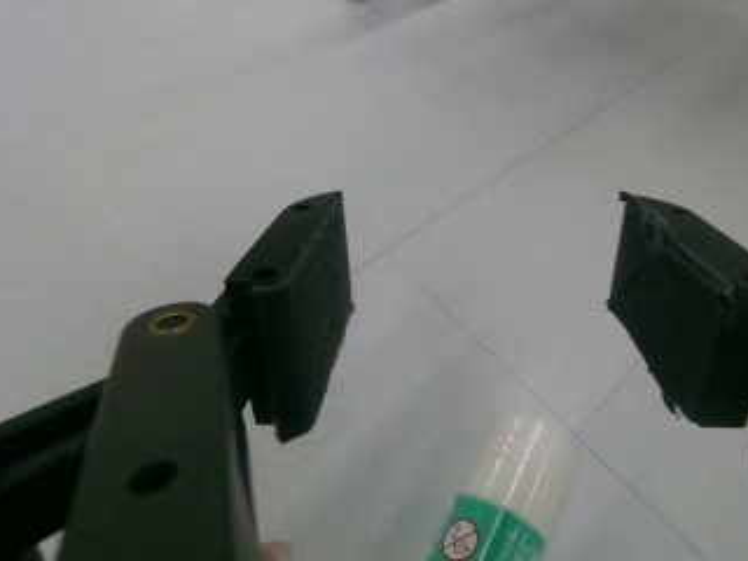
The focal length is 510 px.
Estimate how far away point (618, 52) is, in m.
0.288
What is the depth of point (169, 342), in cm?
7.3
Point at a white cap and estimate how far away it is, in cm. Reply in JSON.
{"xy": [522, 471], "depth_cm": 12.9}
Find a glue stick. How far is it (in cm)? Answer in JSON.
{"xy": [499, 524], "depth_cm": 12.0}
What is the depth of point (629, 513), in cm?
15.1
